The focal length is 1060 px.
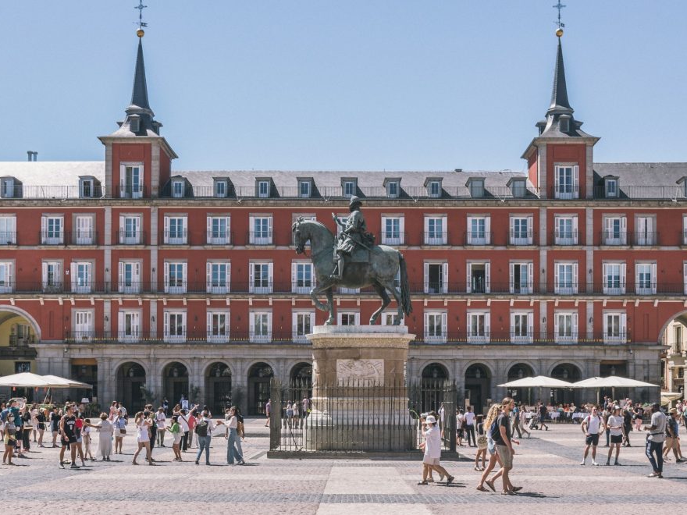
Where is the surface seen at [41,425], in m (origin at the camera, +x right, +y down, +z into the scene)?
(-10.96, 6.11, 38.52)

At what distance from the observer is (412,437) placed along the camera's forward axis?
29161mm

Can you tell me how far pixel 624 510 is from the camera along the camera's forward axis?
17.9m

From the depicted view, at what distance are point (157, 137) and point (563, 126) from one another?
26.9 m

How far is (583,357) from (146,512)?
52424 millimetres

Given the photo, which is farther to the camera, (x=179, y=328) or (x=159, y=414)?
(x=179, y=328)

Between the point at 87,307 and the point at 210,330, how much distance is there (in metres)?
8.04

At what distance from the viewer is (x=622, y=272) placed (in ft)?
222

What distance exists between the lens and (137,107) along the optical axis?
2807 inches

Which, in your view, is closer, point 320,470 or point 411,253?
point 320,470

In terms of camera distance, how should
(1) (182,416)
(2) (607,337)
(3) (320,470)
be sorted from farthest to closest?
1. (2) (607,337)
2. (1) (182,416)
3. (3) (320,470)

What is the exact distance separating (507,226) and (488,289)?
436 cm

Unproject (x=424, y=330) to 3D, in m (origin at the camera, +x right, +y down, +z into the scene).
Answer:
(5.21, 4.70, 67.93)

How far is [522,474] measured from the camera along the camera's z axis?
25.4 m

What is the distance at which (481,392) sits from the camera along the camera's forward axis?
225 ft

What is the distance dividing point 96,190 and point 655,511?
57.6 m

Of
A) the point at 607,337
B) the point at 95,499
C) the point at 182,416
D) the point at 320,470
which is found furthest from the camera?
the point at 607,337

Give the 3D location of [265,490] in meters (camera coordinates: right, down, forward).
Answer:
(-1.55, 4.64, 21.06)

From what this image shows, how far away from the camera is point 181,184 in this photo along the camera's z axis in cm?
7011

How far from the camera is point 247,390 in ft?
221

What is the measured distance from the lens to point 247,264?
6879cm

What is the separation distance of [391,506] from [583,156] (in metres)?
53.8
